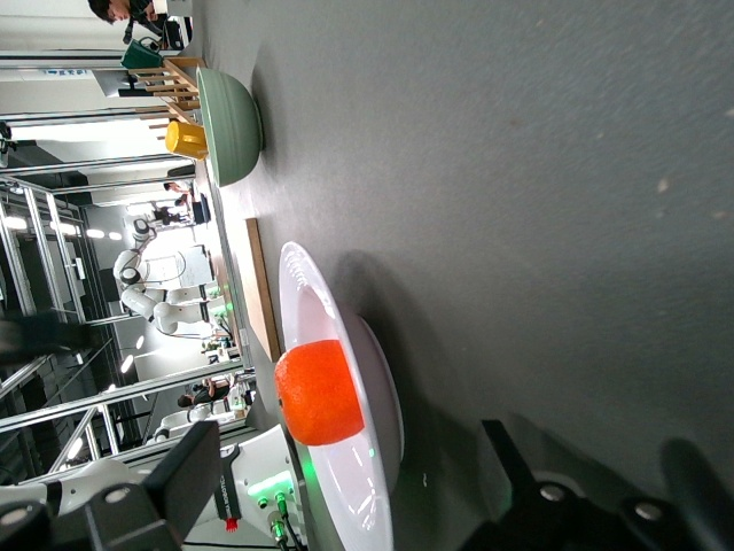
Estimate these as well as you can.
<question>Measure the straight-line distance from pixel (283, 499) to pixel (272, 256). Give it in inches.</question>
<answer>~18.1 in</answer>
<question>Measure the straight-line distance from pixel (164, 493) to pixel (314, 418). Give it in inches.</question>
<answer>~6.4 in</answer>
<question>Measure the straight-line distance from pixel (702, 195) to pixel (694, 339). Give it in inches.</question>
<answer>~1.2 in</answer>
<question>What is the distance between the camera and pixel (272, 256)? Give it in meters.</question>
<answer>~0.606 m</answer>
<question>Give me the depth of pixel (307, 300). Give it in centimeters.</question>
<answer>~33.6 cm</answer>
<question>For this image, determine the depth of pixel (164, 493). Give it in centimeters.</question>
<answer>~11.3 cm</answer>
